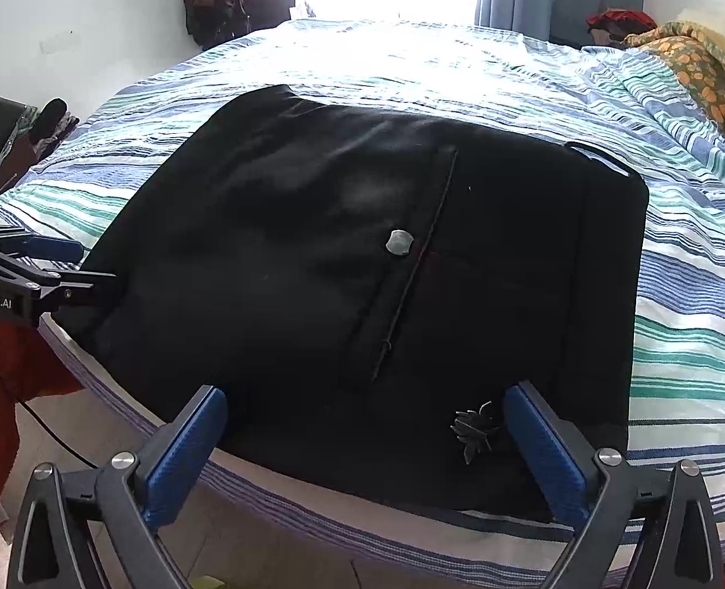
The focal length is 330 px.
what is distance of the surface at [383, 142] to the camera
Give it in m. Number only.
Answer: 0.191
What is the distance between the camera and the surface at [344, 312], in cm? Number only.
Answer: 14.3
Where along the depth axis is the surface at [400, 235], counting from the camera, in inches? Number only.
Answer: 6.2
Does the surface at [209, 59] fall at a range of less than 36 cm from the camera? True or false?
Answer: false
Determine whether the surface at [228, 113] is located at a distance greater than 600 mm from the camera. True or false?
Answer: false
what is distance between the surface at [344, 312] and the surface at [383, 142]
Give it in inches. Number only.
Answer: 4.5
